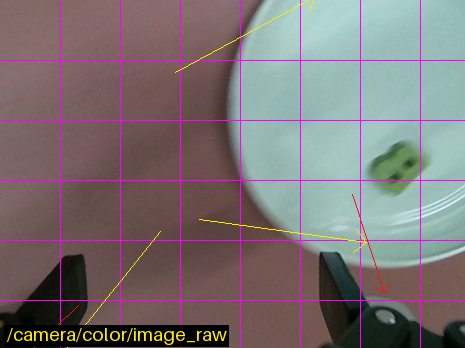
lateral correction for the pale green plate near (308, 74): right
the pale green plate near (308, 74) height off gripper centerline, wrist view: up 0.076m
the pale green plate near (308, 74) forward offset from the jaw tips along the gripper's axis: 0.075m
